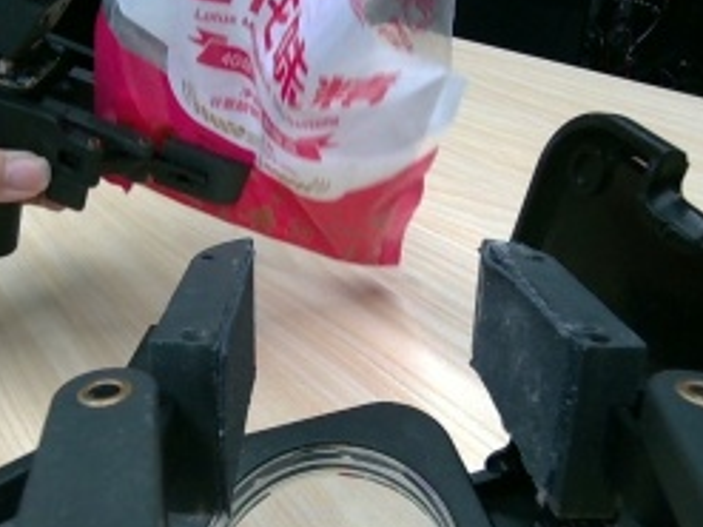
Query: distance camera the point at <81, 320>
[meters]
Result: 0.322 m
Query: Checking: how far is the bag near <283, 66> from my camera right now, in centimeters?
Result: 21.4 cm
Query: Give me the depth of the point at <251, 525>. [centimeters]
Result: 16.0 cm
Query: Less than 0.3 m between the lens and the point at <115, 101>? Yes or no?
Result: yes
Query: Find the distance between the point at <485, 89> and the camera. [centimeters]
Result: 53.4 cm
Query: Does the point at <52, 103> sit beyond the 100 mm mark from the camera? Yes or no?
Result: yes
